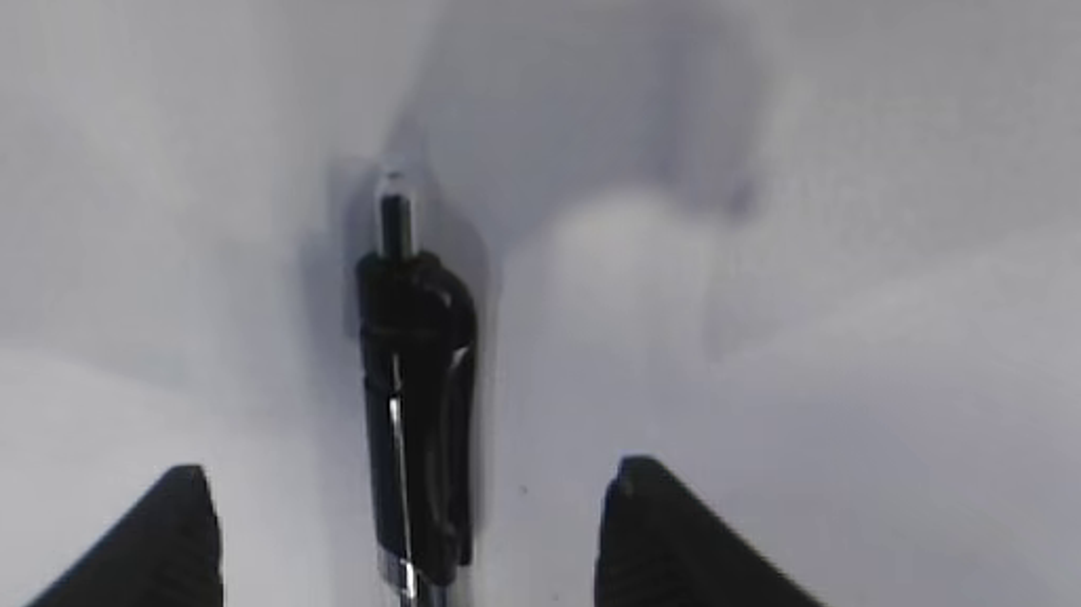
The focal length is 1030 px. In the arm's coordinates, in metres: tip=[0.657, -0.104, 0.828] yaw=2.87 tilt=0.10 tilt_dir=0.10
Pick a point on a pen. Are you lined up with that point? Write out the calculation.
Pen: at (422, 506)
Going straight down, the gripper lands at: (412, 396)
Offset right in the picture ≈ 0.002 m
Offset up in the picture ≈ -0.017 m
Picture right, in the arm's axes = (cos(yaw), sin(yaw)) = (cos(2.87), sin(2.87)) = (-0.963, 0.268)
Picture up, in the arm's axes = (-sin(yaw), cos(yaw)) = (-0.268, -0.963)
Move = offset right × picture right + offset up × picture up = 0.002 × (-0.963, 0.268) + (-0.017) × (-0.268, -0.963) = (0.003, 0.017) m
New position = tip + move = (0.657, -0.104) + (0.003, 0.017) = (0.660, -0.087) m
Length of the move = √(0.003² + 0.017²) = 0.017 m
Lined up (within 0.02 m)? 0.017 < 0.02, so yes
